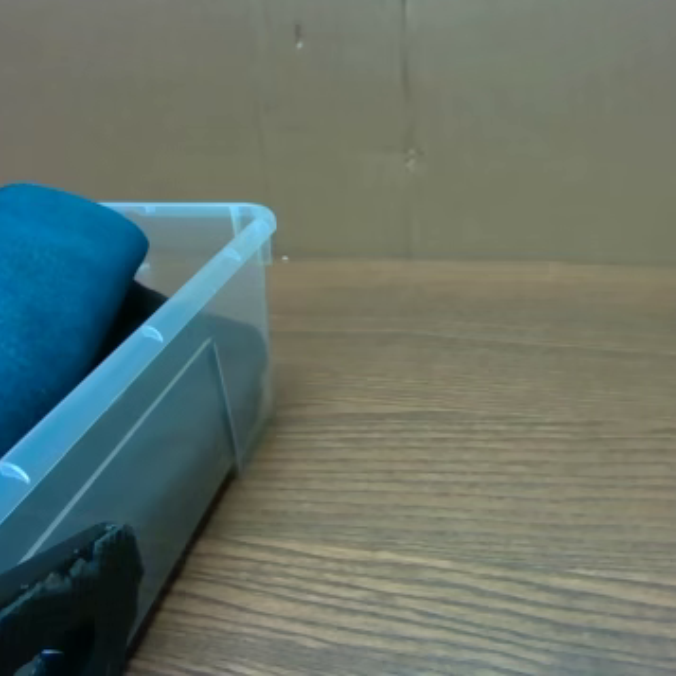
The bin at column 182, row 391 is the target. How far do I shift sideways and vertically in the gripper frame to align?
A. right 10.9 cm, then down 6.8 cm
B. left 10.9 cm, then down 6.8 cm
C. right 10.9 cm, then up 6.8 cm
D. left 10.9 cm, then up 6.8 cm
B.
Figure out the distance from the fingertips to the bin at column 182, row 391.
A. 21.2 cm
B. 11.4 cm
A.
